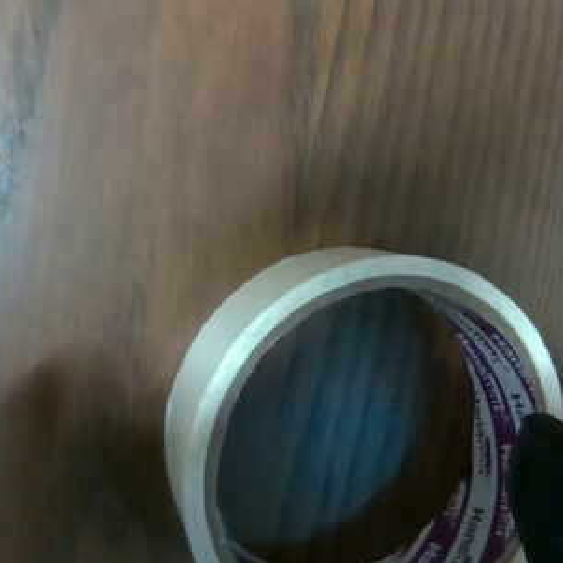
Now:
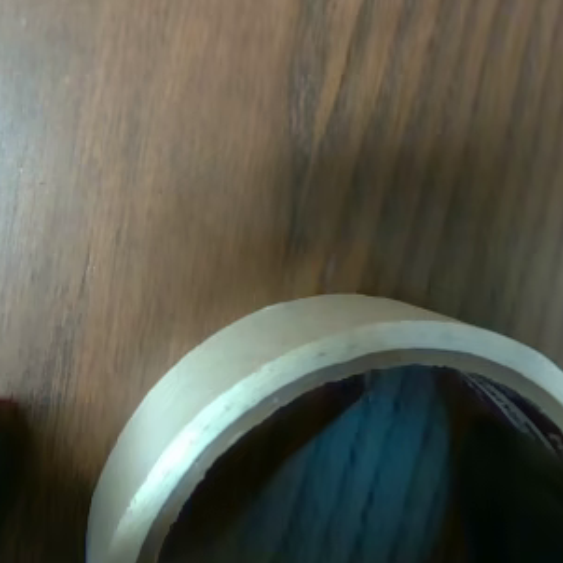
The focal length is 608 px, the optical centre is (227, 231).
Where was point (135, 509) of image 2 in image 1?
[210, 392]
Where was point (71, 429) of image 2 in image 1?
[149, 357]
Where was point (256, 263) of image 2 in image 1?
[273, 229]
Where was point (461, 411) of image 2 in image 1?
[431, 330]
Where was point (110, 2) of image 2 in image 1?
[158, 47]
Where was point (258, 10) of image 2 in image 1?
[263, 44]
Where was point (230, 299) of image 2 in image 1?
[256, 256]
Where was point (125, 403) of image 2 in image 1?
[186, 336]
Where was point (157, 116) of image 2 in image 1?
[196, 127]
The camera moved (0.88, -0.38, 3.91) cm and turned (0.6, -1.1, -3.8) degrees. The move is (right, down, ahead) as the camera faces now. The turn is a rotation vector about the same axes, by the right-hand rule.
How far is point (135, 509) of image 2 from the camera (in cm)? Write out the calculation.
Same point in image 1: (210, 392)
Lens distortion: small
Corrected for the turn = (210, 392) rotated by (-0.6, 1.1, 3.8) degrees = (211, 398)
Shift in y = 398 - 509 = -111 px
Pixels from centre = 398 - 231 = 167 px
Depth = (focal length × move down - pixels from centre × move ahead) / shift = (608 × (-0.38) - 167 × 3.91) / (-111) = (-231.04 - 652.97) / (-111) = -884.01 / (-111) = 8.0 cm
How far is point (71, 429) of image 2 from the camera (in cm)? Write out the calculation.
Same point in image 1: (149, 357)
Lens distortion: small
Corrected for the turn = (149, 357) rotated by (-0.6, 1.1, 3.8) degrees = (152, 358)
Shift in x = 152 - 71 = 81 px
Pixels from centre = 152 - 227 = -75 px
Depth = (focal length × move right - pixels from centre × move ahead) / shift = (608 × 0.88 - (-75) × 3.91) / 81 = (535.04 - (-293.25)) / 81 = 828.29 / 81 = 10.2 cm
